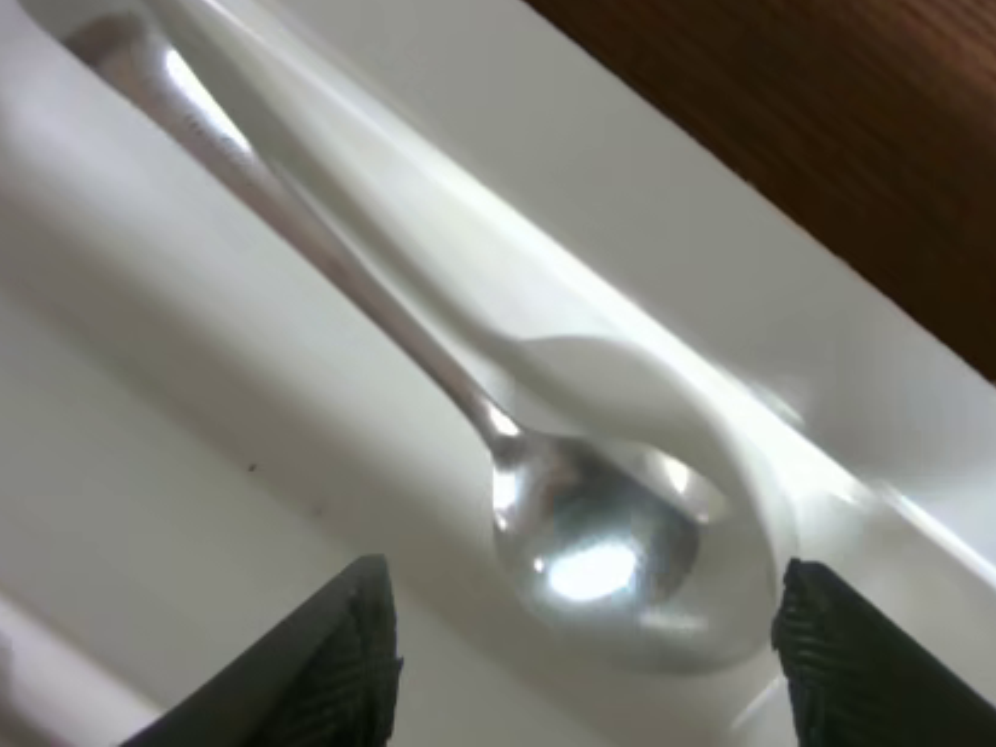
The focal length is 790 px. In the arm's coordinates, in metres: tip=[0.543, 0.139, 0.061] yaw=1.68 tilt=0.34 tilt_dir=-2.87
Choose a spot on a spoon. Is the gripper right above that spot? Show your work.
Spoon: pixel (622, 554)
Where the gripper would land: (602, 461)
Gap right in the picture ≈ 0.004 m
Gap up in the picture ≈ -0.020 m
Picture right, in the arm's axes = (cos(yaw), sin(yaw)) = (cos(1.68), sin(1.68)) = (-0.109, 0.994)
Picture up, in the arm's axes = (-sin(yaw), cos(yaw)) = (-0.994, -0.109)
Move = gap right · picture right + gap up · picture up = 0.004 · (-0.109, 0.994) + (-0.020) · (-0.994, -0.109) = (0.019, 0.006) m
Target = tip + move = (0.543, 0.139) + (0.019, 0.006) = (0.562, 0.145) m
Length of the move = √(0.019² + 0.006²) = 0.01992 m
Lined up (within 0.02 m)? 0.01992 < 0.02, so yes
